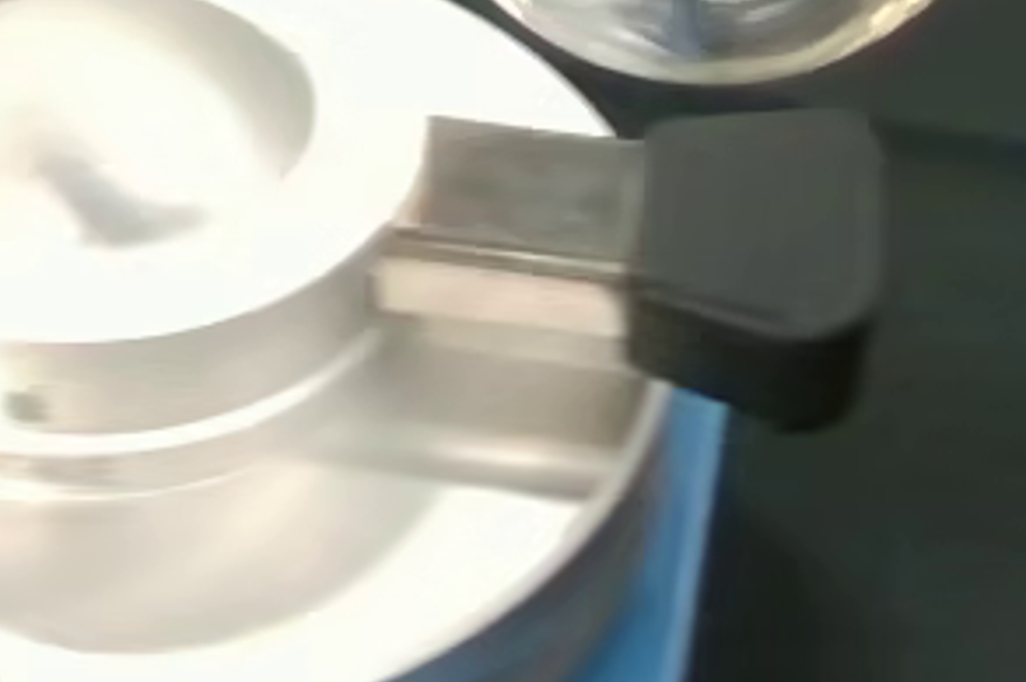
Relative to the camera, the black handle located at (x=758, y=260) sits at a depth of 25.8 centimetres.
Side to side, the width of the black handle located at (x=758, y=260) is about 3.0 centimetres.
